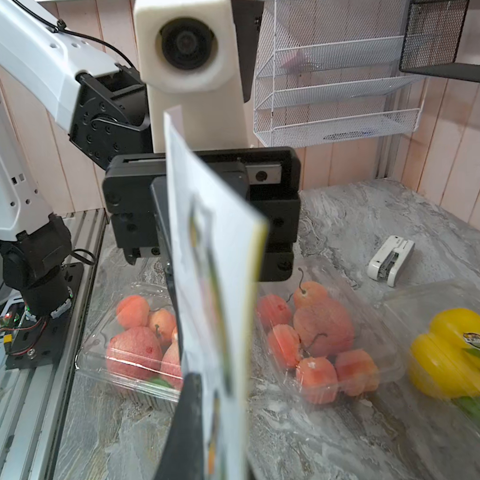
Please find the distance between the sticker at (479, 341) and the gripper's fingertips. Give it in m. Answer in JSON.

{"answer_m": 0.364}

